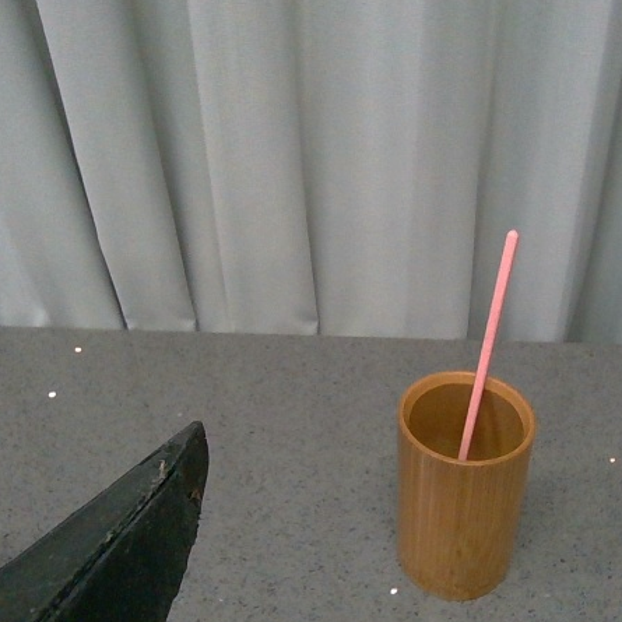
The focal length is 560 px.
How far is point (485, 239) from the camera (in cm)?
60.5
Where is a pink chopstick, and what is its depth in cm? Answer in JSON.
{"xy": [510, 245], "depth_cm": 34.8}
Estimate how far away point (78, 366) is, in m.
0.58
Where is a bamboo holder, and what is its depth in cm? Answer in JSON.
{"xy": [457, 506], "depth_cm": 31.7}
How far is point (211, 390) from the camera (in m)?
0.55
